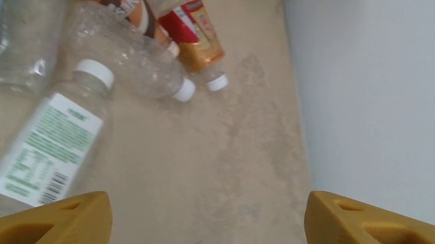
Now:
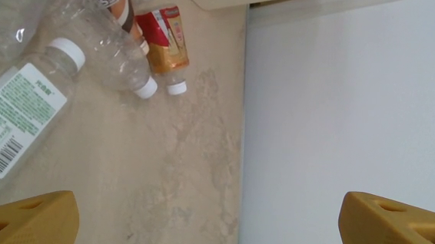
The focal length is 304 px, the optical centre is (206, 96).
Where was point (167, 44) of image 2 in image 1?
[196, 39]
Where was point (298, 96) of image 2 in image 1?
[355, 62]
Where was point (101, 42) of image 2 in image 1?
[125, 55]
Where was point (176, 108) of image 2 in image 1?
[221, 103]
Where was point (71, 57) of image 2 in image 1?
[98, 77]
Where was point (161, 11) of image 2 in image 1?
[183, 6]
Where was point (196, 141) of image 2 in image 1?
[250, 133]
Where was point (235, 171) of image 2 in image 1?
[299, 156]
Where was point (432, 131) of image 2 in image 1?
out of view
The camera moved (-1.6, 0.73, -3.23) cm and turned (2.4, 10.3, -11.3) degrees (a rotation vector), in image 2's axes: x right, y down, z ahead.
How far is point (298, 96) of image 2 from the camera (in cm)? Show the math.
Match in image 1: (355, 62)
Lens distortion: small
Corrected for the turn = (355, 62) rotated by (-2.4, -10.3, 11.3) degrees = (294, 99)
Shift in x = 294 - 298 = -4 px, too small to triangulate
Depth by eye ~ 77.0 cm
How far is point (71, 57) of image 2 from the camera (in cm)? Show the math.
Match in image 1: (98, 77)
Lens distortion: small
Corrected for the turn = (98, 77) rotated by (-2.4, -10.3, 11.3) degrees = (38, 61)
Shift in x = 38 - 71 = -33 px
Pixels from centre = 38 - 206 = -168 px
Depth = (focal length * move right - pixels from centre * move ahead) / shift = (304 * (-1.6) - (-168) * (-3.23)) / (-33) = (-486.4 - 542.64) / (-33) = -1029.04 / (-33) = 31.2 cm
